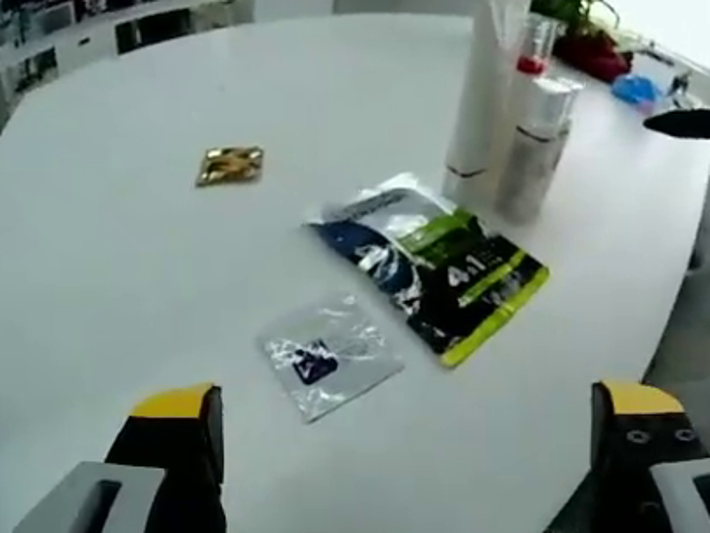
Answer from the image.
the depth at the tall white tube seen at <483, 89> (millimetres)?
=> Approximately 230 millimetres.
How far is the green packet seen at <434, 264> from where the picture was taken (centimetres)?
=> Approximately 25.3 centimetres.
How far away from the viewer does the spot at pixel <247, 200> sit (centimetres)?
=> Approximately 30.4 centimetres.
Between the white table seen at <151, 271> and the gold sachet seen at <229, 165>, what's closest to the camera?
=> The white table.
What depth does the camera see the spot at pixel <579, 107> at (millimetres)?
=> Approximately 544 millimetres.
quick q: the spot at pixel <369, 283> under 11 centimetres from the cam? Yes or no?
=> No.
